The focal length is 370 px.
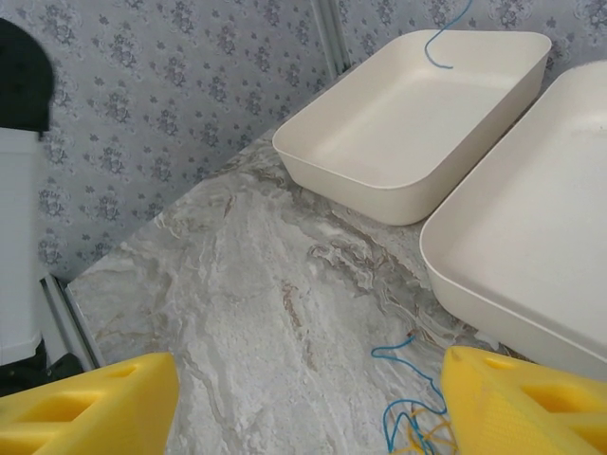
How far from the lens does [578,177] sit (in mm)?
414

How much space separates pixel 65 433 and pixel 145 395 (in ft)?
0.068

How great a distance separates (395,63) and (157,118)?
0.426 metres

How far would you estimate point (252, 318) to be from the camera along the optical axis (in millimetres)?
428

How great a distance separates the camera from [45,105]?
25.0 centimetres

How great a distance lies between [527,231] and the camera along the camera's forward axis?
1.271 ft

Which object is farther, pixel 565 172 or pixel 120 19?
pixel 120 19

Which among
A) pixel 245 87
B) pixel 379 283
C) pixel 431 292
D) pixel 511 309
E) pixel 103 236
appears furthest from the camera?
pixel 245 87

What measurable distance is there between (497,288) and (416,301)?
7.7 cm

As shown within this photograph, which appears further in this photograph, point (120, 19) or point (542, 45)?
point (120, 19)

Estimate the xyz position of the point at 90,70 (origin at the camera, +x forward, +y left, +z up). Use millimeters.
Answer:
(552, 322, 237)

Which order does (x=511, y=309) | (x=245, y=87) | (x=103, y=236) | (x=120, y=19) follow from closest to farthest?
(x=511, y=309) < (x=120, y=19) < (x=103, y=236) < (x=245, y=87)

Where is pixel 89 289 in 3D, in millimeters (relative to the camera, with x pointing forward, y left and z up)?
(557, 326, -93)

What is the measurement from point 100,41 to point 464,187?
1.809 ft

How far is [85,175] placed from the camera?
602 millimetres

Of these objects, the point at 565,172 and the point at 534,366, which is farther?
the point at 565,172

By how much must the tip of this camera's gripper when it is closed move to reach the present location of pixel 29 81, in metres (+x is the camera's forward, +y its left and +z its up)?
(0.147, 0.181, 0.132)

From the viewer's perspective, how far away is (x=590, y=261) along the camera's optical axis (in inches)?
13.63

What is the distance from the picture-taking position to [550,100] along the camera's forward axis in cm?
42.9

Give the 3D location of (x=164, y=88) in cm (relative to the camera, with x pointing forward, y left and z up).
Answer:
(63.2, 24.1, 24.0)

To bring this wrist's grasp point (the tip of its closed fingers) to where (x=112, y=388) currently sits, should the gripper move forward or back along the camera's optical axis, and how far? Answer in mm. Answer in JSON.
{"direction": "back", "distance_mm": 21}

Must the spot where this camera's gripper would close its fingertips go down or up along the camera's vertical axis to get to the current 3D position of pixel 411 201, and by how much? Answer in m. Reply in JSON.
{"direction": "up", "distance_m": 0.064}

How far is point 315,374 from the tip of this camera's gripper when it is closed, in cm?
28.6

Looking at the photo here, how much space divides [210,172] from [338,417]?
555mm

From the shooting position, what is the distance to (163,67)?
618 mm

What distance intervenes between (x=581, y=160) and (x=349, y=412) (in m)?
0.388

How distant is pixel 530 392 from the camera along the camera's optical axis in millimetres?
70
